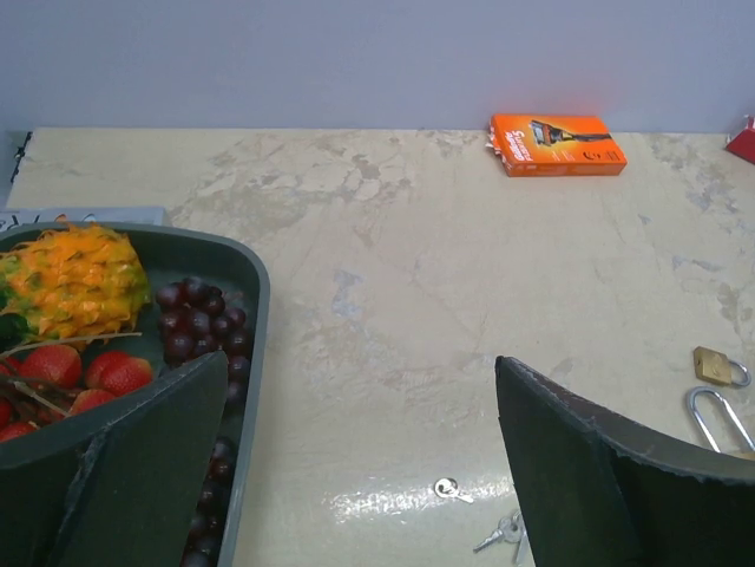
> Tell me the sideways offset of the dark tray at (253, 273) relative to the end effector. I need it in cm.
Left by 11.1 centimetres
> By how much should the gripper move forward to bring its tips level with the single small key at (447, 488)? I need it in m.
0.052 metres
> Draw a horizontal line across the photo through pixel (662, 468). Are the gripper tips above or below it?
Above
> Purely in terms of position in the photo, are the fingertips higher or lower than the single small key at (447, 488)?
Higher
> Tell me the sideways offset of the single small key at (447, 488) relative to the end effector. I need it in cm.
Right by 6.2 centimetres
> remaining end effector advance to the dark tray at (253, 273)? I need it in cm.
20.9 centimetres
